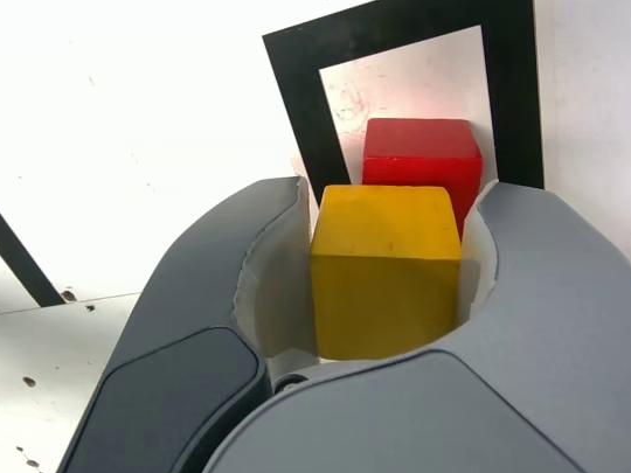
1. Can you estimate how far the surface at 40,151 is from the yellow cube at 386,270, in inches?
7.4 inches
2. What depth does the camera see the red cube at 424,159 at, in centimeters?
15.0 centimeters
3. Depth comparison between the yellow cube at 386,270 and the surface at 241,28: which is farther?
the surface at 241,28
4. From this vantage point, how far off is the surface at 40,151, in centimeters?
21.6 centimeters
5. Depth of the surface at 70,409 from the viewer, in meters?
0.335 meters
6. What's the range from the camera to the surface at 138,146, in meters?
0.208 meters
